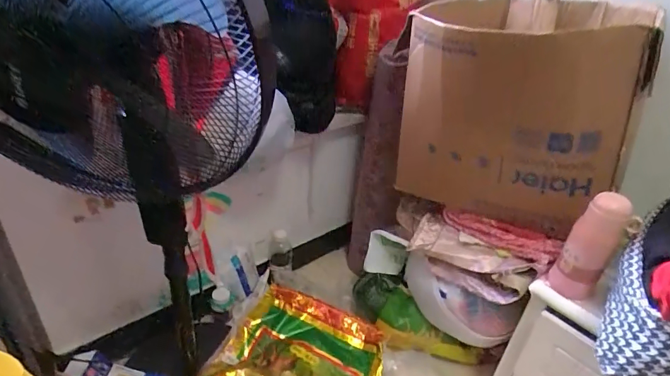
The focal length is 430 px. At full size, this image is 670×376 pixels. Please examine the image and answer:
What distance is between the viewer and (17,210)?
0.985 m

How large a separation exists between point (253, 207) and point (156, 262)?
1.178ft

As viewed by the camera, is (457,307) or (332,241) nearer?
(457,307)

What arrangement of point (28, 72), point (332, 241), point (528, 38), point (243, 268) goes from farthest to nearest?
point (332, 241) → point (243, 268) → point (528, 38) → point (28, 72)

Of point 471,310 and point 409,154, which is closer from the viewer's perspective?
point 471,310

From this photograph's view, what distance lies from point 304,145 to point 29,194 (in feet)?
2.201

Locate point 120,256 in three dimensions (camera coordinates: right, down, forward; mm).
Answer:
(-524, 167, 1048)

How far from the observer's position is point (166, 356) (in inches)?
44.36

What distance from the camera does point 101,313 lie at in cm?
109.8

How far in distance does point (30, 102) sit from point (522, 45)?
0.756 metres

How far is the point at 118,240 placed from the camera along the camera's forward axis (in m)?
1.029

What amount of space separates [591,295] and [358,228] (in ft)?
2.637

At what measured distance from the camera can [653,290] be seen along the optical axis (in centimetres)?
61.2

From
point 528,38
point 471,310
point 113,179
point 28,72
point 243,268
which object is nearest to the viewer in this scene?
point 28,72

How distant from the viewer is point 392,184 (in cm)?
129.2

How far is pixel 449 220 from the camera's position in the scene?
1.101 metres

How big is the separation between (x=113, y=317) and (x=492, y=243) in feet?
3.181

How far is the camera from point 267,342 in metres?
1.160

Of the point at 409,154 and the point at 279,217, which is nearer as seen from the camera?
the point at 409,154

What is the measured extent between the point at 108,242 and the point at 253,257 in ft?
1.558

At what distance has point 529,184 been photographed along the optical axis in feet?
2.899

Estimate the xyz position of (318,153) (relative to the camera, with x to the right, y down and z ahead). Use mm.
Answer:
(-49, -102, 1265)

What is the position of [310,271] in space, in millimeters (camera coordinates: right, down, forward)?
(-87, 290, 1492)
